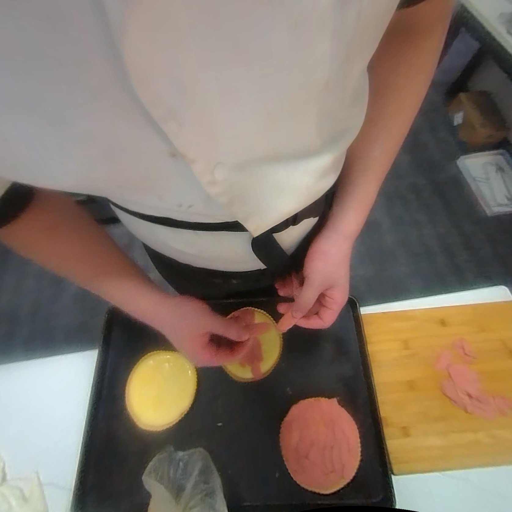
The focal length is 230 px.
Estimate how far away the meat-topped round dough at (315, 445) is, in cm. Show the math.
Opposite edges: (320, 397), (320, 494)
Physical size ≈ 18.9 cm
Apparent size = 494 − 397 = 97 px
Distance = focal length × physical size / apparent size = 230 × 18.9 / 97 = 44.8 cm
